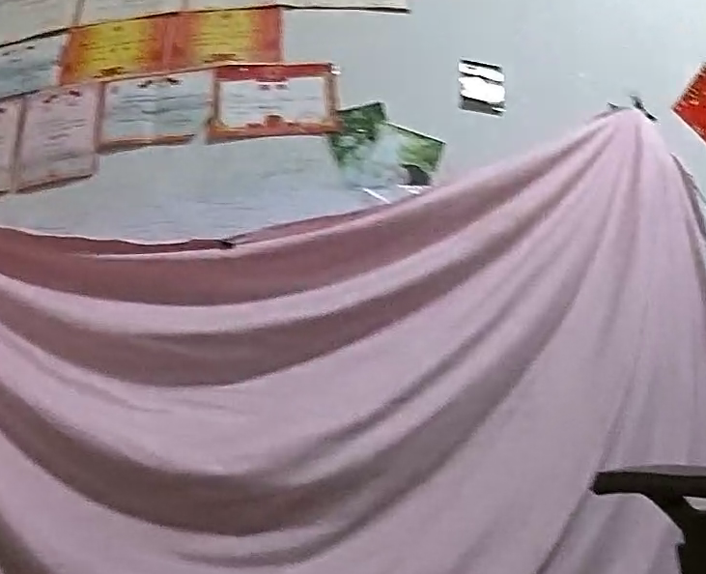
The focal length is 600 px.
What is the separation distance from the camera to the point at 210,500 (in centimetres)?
94.1

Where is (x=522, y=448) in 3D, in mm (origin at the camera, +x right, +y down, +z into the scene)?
(316, 292, 1043)

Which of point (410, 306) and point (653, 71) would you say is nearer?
point (410, 306)

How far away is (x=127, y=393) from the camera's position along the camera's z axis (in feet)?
3.300

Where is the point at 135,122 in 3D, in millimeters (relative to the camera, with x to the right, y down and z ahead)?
(-479, -388, 1245)

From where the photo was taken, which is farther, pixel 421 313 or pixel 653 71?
pixel 653 71

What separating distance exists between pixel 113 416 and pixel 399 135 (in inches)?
32.57

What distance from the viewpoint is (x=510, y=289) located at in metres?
1.149

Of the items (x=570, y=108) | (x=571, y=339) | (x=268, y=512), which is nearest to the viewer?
(x=268, y=512)

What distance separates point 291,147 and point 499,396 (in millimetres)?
671

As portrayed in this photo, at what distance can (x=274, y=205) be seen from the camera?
1.205 m

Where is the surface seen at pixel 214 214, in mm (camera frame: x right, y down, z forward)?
(-277, -154, 1183)

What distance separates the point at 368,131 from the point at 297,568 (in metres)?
0.905

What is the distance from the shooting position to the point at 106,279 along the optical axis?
1.056 meters

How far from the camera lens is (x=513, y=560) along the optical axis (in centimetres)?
94.8

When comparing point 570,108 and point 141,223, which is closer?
point 141,223

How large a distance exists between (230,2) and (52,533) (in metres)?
1.278

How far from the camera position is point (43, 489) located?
912mm

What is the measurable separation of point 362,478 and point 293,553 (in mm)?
179

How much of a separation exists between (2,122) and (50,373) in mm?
680

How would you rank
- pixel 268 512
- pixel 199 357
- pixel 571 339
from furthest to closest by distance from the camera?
1. pixel 571 339
2. pixel 199 357
3. pixel 268 512

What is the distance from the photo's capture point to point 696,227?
1.226 m

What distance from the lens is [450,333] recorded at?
3.614 ft
